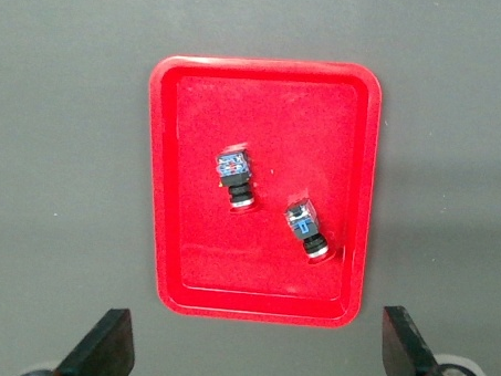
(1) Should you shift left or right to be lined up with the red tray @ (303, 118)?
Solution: Right
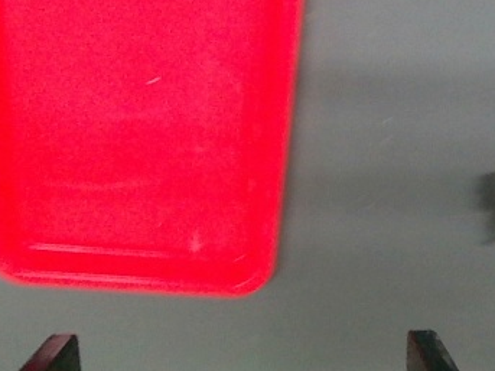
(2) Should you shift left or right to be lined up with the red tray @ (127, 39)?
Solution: Left
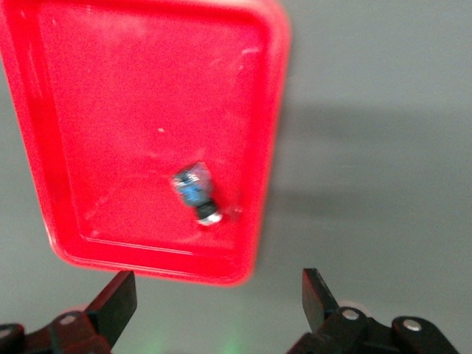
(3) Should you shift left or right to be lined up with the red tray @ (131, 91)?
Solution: Left
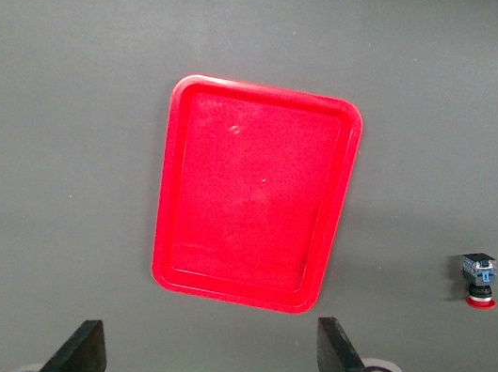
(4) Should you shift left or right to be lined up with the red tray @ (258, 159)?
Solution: Right
